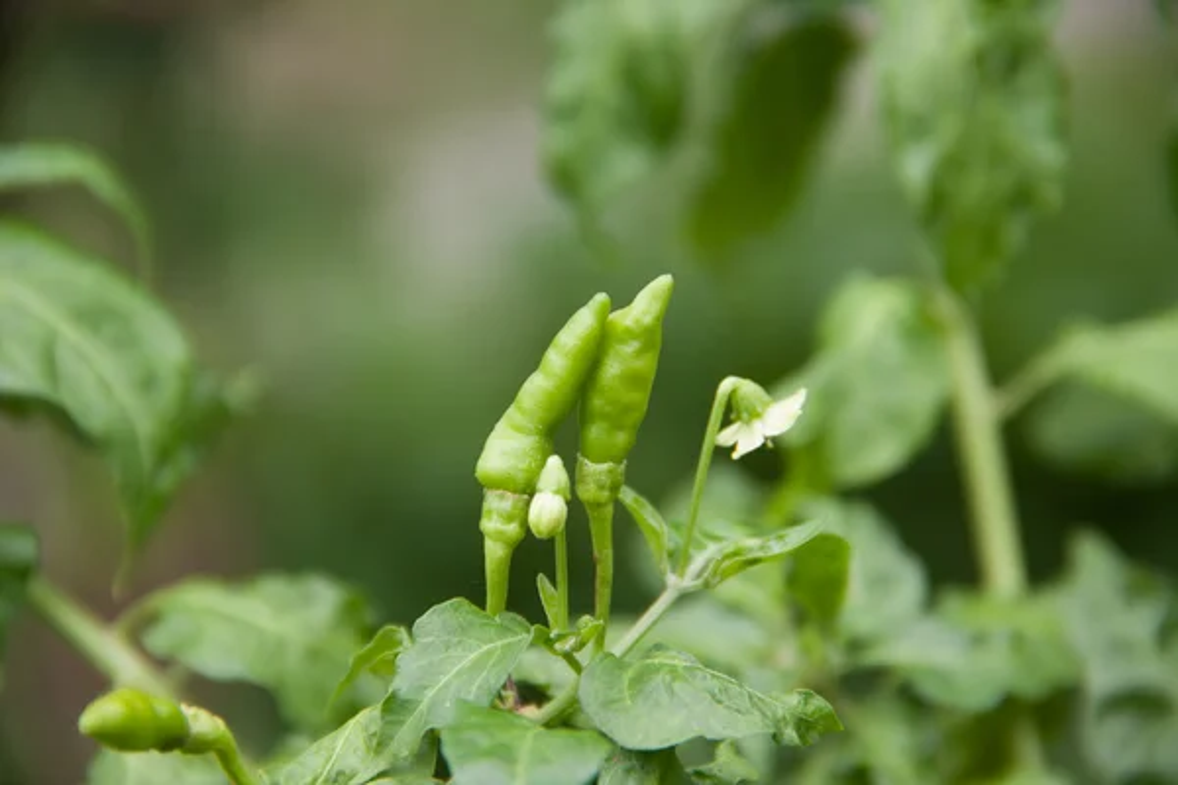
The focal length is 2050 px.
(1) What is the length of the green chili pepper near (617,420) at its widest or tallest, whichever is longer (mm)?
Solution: 54 mm.
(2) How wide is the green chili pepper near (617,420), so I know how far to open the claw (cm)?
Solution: 0.9 cm.
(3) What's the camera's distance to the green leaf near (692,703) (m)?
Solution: 0.285 m.
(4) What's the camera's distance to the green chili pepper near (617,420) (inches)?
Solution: 11.8 in.
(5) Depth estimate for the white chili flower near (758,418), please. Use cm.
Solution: 30.4 cm.
